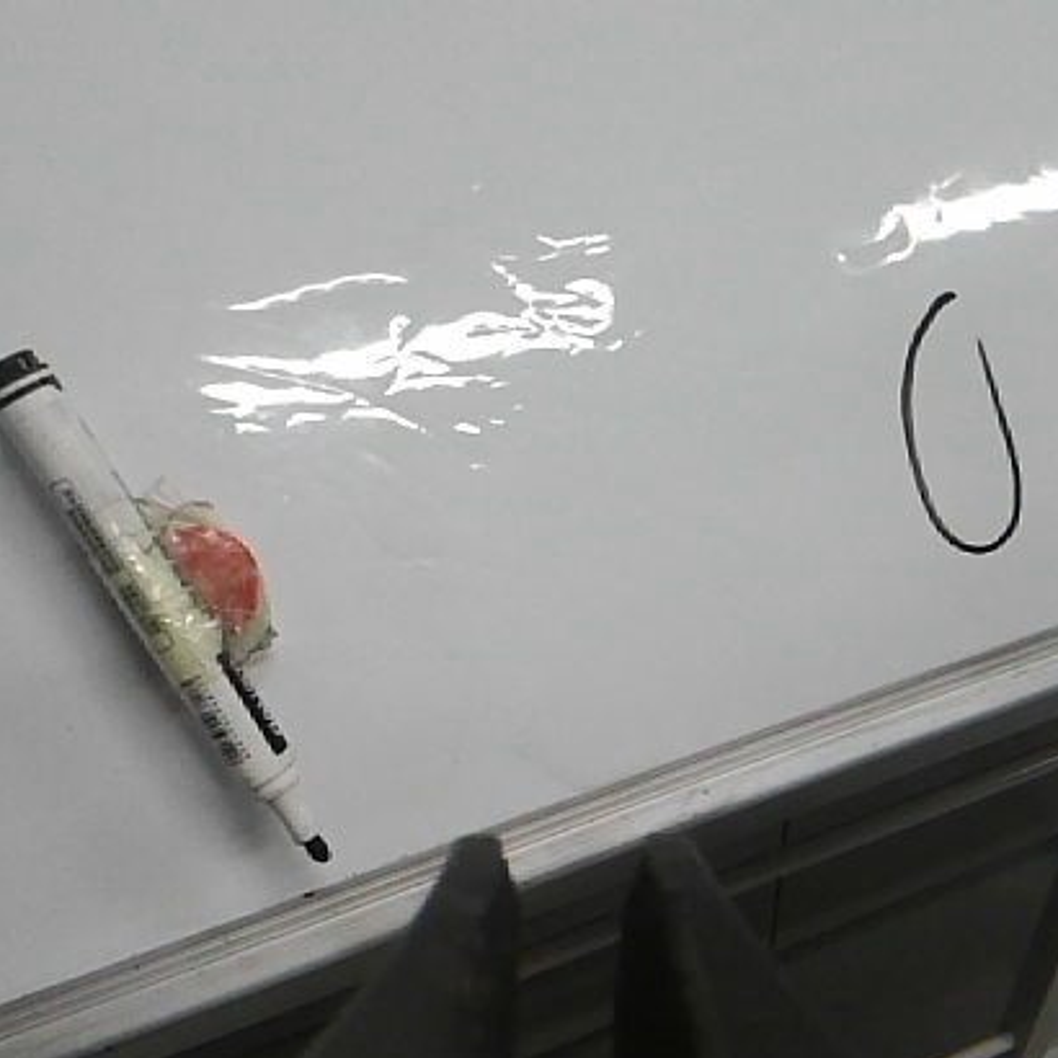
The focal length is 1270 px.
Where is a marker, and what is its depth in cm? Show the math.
Location: (42, 427)
Endpoints: (0, 362), (328, 857)
Size in the image = √((328 − 0)² + (857 − 362)²) = 594 px
Actual size ≈ 13.6 cm
Distance = focal length × actual size ÷ size in the image = 1270 × 13.6 ÷ 594 = 29.1 cm
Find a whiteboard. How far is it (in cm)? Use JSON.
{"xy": [517, 310], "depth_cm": 33.3}
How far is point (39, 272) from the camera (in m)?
0.297
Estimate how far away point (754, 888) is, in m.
0.484
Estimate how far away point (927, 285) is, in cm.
36.9
